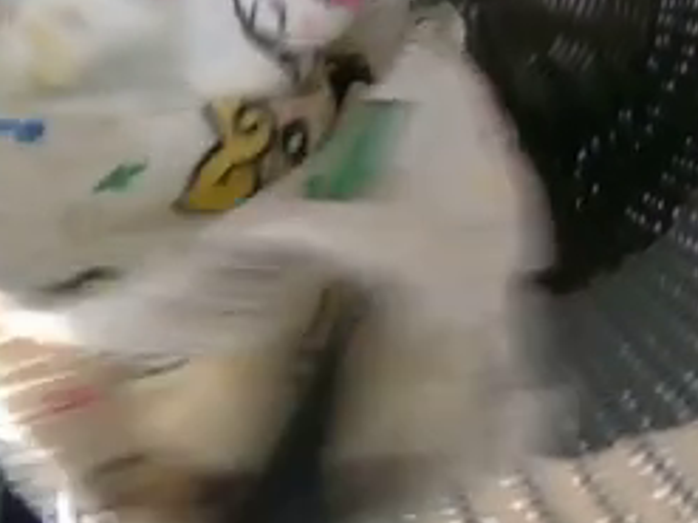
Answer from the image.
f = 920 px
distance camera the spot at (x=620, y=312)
50.4cm
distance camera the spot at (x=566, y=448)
39.2cm
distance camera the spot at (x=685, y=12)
60.6cm
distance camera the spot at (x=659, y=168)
59.1cm
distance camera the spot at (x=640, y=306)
50.3cm
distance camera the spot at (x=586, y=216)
61.4cm
